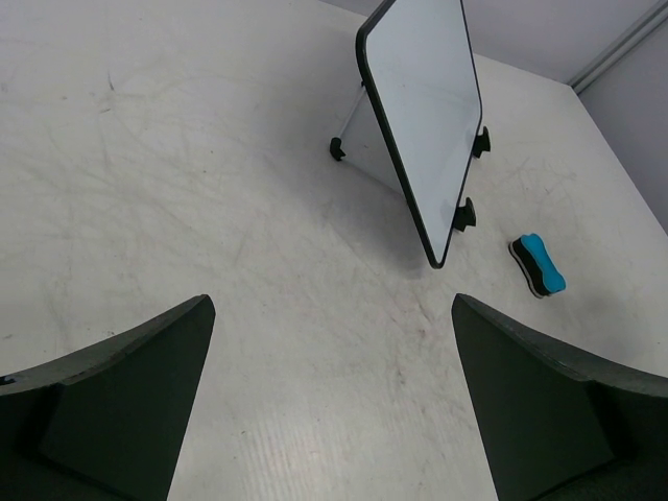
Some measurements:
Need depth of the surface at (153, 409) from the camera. It's about 4.0 inches away.
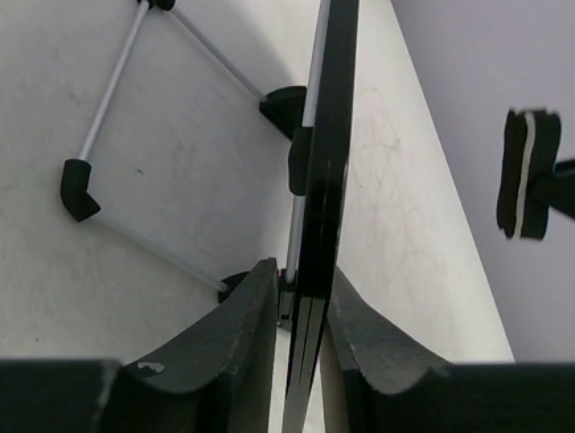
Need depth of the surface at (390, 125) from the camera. It's about 23.5 inches away.
